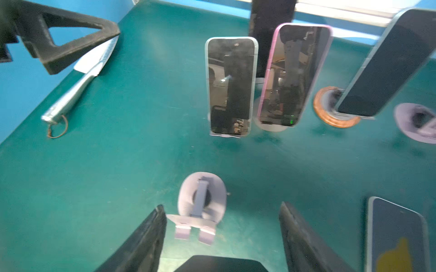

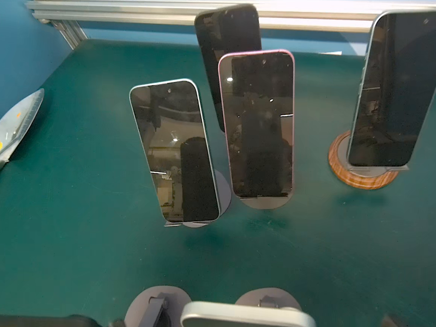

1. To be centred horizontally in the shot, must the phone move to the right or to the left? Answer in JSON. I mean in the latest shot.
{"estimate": "left"}
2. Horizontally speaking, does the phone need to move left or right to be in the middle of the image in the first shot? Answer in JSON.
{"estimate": "left"}
